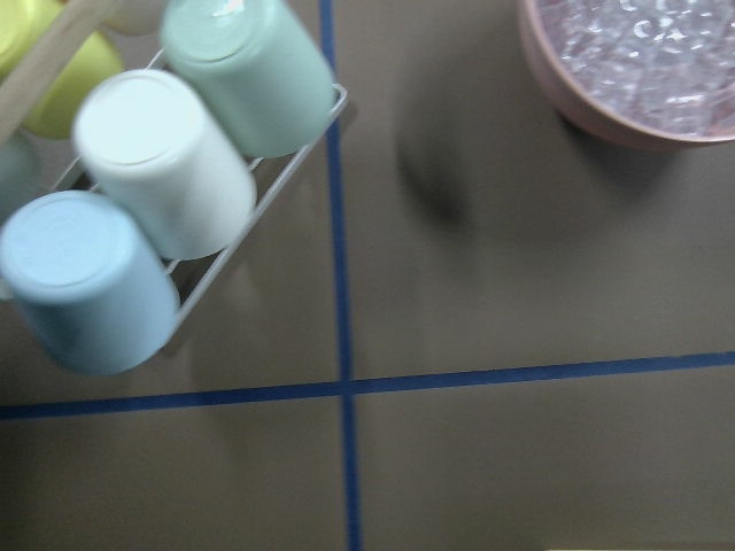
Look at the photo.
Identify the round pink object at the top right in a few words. A pink bowl
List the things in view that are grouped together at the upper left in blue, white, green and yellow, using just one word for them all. Cups
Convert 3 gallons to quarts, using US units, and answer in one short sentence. 3 US gallons is 12 quarts.
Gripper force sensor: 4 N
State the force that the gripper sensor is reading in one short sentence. The gripper force sensor reads 4 N.
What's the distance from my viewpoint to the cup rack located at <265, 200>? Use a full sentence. The range from the camera to the cup rack located at <265, 200> is 38.3cm.
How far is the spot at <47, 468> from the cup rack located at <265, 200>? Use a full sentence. The real-world distance between the spot at <47, 468> and the cup rack located at <265, 200> is approximately 24.8cm.
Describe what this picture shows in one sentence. Several pastel cups sit upside down on a white wire rack, near a pink bowl of clear ice-like pieces, on a grey surface marked with blue lines.
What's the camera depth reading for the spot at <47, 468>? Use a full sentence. Looking through the camera, the spot at <47, 468> is about 38.0cm away.
